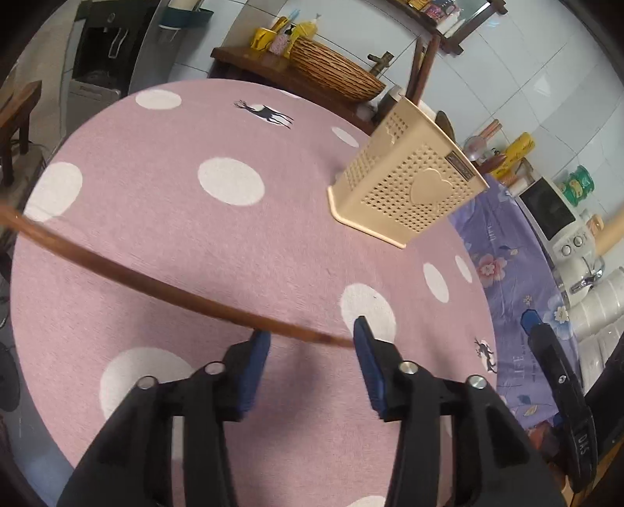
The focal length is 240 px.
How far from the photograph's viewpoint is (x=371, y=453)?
14.3 cm

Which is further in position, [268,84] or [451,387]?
[268,84]

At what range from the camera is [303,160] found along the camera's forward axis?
0.31 m

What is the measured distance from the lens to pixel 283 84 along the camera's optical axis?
1.933 ft

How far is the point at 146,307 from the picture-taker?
0.398ft

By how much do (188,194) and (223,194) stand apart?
0.03 metres

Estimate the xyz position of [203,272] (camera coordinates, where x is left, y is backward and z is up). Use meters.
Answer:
(0.077, -0.156, -0.007)

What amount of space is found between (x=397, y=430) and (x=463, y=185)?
0.27 meters

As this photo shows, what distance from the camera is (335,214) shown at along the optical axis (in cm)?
27.3

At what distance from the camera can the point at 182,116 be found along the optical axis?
22.8 centimetres

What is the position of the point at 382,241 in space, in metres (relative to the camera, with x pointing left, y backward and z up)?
(-0.093, -0.308, 0.026)

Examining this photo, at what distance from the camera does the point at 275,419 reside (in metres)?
0.13

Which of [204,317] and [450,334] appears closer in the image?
[204,317]

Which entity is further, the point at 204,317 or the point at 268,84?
the point at 268,84

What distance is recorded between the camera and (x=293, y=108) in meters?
0.41

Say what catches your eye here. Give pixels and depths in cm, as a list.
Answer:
- chopstick [156, 281]: 13.3 cm

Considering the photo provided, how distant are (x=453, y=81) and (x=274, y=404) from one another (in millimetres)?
1397

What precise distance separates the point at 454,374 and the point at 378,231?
0.22 metres
